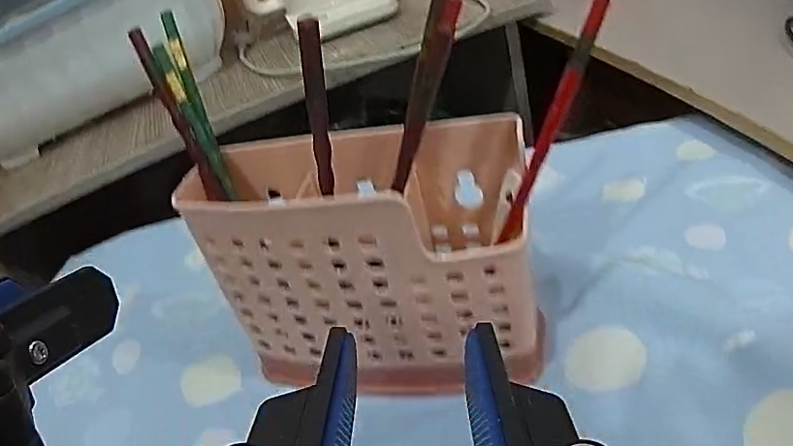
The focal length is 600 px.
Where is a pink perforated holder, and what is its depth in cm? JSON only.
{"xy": [406, 271], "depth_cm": 30.0}
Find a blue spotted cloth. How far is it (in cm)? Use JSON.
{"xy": [741, 333], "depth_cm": 31.9}
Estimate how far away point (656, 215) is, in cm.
43.4
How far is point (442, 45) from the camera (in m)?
0.239
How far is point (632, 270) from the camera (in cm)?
38.8
